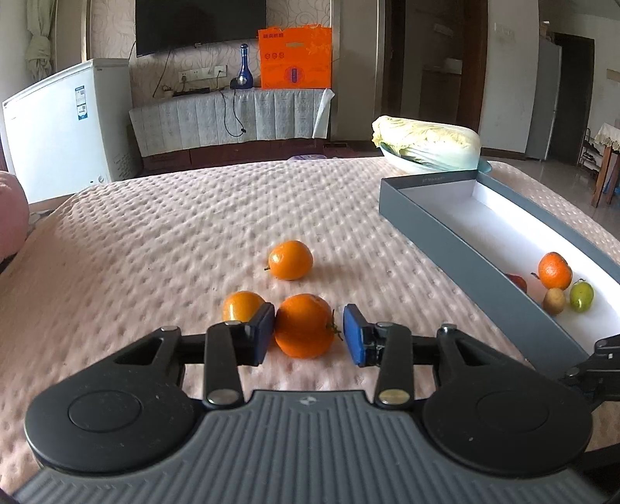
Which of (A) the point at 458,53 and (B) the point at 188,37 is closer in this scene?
(B) the point at 188,37

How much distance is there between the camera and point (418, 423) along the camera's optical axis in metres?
0.050

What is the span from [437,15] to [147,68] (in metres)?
3.206

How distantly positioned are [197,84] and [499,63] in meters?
2.597

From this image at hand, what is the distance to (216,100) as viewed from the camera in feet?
4.786

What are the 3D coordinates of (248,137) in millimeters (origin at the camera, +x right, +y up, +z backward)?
(-366, 631, -1619)

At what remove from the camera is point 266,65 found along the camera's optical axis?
141.7 cm

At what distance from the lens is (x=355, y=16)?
5.222ft

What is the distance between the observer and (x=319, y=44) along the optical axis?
1.338 m

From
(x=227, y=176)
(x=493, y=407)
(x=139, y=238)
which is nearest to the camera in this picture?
(x=493, y=407)

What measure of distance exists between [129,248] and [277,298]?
180 millimetres

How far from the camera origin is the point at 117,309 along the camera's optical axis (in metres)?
0.197

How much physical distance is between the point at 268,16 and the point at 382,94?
3.396 feet

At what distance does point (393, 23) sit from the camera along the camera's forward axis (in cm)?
251.1

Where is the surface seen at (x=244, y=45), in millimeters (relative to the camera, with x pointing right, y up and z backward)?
(-423, 1289, -1533)

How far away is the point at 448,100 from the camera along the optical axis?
2628 mm

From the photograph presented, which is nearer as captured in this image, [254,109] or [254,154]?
[254,109]

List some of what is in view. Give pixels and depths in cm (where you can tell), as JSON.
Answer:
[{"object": "cabbage", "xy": [426, 143], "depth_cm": 43.1}, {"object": "white freezer", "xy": [58, 131]}]
